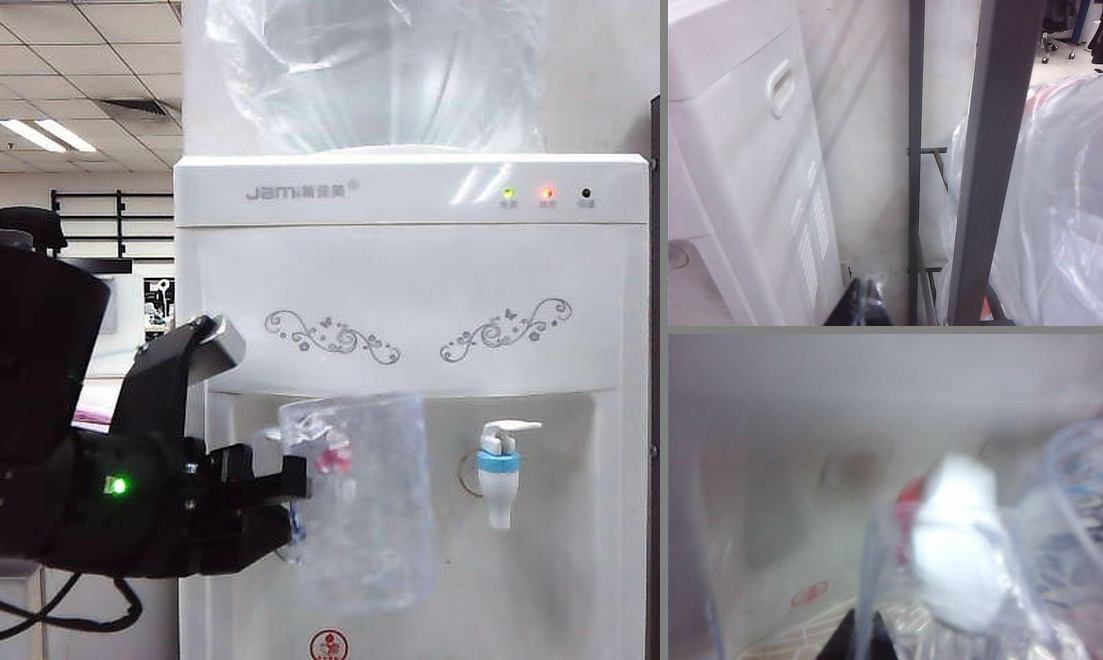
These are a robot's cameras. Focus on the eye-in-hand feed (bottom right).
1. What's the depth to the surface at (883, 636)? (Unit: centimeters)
The surface at (883, 636) is at a depth of 8.3 cm.
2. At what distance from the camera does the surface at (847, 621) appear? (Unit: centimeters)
The distance from the camera to the surface at (847, 621) is 8.8 cm.
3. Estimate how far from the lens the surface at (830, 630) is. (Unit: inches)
Seen from the camera, the surface at (830, 630) lies at a depth of 9.6 in.
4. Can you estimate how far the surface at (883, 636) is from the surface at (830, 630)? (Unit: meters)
As the crow flies, the surface at (830, 630) to the surface at (883, 636) is 0.180 m.
